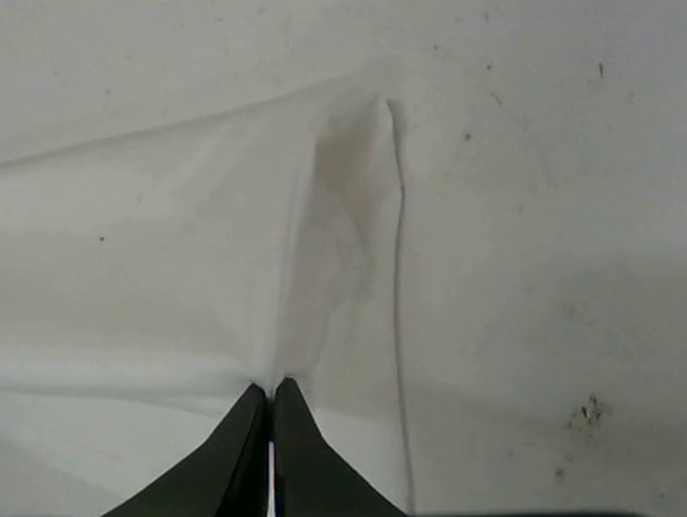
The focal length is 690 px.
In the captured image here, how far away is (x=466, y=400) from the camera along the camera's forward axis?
0.618ft

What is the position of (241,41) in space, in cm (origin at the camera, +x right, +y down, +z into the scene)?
(-3.4, -7.2, 23.3)

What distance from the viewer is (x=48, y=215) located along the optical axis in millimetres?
286

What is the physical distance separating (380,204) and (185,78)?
98mm

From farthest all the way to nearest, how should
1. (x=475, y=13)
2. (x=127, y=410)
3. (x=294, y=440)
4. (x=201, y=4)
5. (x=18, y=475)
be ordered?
(x=18, y=475) → (x=127, y=410) → (x=201, y=4) → (x=475, y=13) → (x=294, y=440)

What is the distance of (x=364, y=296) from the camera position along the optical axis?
206 mm

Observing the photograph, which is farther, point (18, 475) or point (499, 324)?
point (18, 475)

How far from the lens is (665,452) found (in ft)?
0.52

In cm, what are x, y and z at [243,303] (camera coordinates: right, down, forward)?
(-3.2, 1.4, 21.7)

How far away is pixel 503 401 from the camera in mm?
182

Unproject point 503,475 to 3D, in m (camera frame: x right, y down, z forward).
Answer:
(0.042, 0.058, 0.183)

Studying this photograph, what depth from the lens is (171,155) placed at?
0.832 feet

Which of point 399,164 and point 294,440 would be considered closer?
point 294,440

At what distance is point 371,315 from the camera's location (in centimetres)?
20.6

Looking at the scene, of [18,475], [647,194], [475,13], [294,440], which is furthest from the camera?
[18,475]

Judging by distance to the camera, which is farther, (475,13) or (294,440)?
(475,13)

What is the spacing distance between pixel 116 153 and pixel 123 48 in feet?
0.14

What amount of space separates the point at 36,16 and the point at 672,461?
30.6 centimetres

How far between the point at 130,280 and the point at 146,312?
0.059ft

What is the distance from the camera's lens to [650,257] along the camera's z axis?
159mm

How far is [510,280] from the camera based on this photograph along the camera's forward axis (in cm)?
18.0

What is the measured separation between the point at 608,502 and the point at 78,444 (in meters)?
0.24

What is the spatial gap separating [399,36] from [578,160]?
62 millimetres
